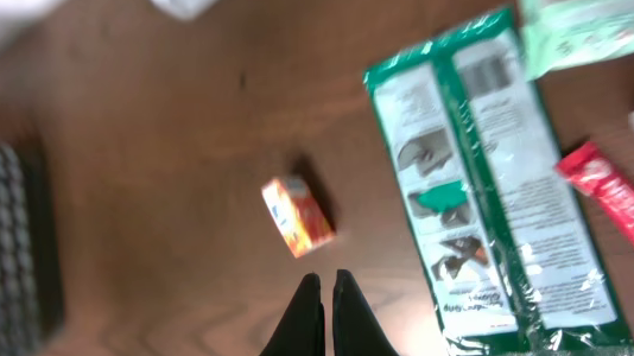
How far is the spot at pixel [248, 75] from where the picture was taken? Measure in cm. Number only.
45.8
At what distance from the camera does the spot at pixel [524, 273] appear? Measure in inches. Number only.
12.8
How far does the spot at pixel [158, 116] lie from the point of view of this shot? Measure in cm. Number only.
53.5
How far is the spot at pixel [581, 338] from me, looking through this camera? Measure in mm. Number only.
308
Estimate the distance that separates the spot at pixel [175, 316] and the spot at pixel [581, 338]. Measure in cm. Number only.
46.5
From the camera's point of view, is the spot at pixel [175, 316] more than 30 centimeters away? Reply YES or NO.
YES.
